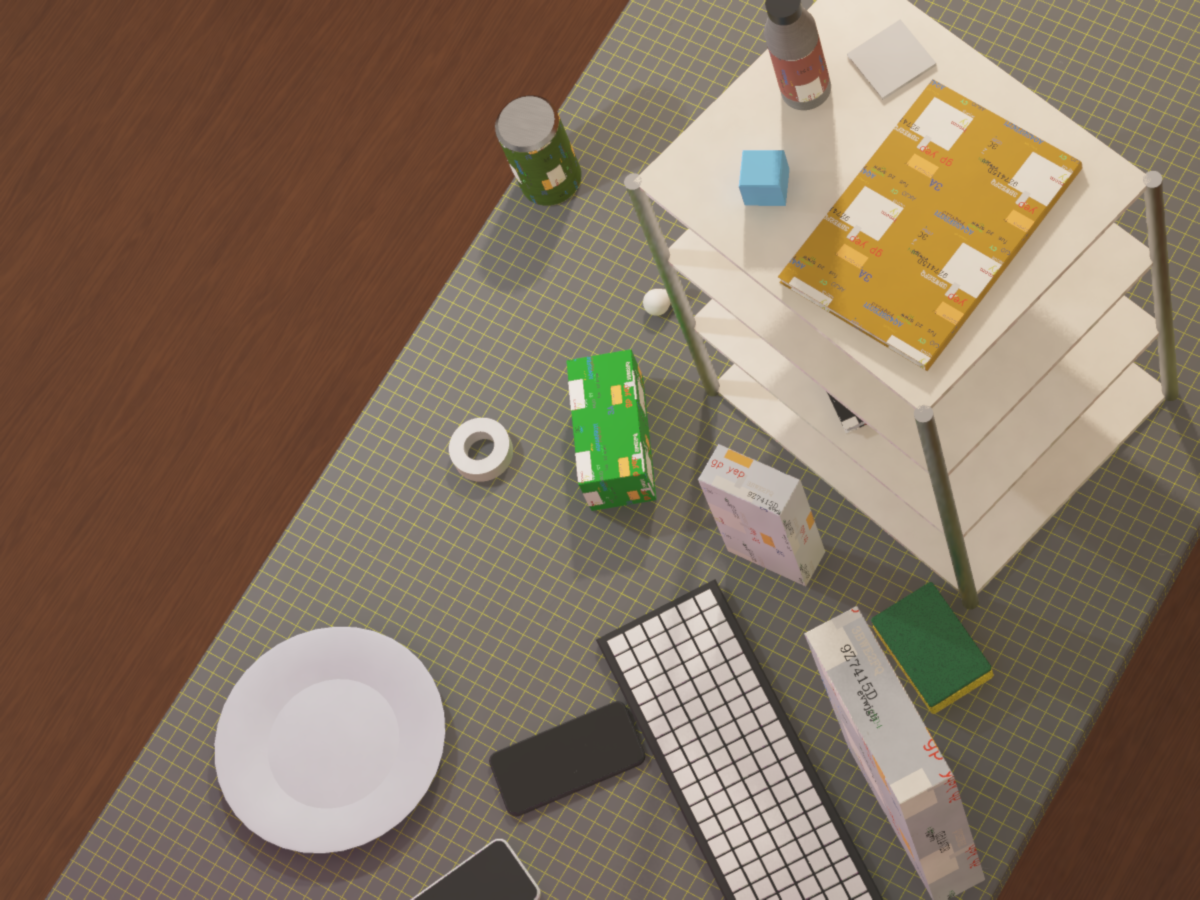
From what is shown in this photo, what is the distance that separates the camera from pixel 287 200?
4388mm

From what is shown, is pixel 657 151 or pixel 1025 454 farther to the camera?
pixel 657 151

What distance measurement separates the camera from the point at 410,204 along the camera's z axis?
14.260ft

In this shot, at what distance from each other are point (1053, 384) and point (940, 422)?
7.67 inches

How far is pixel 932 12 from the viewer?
10.903 feet

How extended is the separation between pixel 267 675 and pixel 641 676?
37.5cm

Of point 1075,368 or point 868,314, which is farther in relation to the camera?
point 1075,368

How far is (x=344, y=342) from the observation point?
4278 millimetres

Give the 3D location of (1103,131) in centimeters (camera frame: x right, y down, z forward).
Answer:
(50.8, -32.1, 322.7)

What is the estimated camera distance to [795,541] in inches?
118.21

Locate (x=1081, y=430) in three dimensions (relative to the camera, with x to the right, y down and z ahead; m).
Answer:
(0.465, -0.019, 3.091)

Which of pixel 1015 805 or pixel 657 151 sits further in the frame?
pixel 657 151

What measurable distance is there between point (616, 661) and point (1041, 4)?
2.711 ft

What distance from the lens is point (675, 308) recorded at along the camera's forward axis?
3018 millimetres

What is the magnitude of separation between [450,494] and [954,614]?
1.738ft

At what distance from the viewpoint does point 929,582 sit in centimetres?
303.8

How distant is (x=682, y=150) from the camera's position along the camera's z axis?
2.81 meters
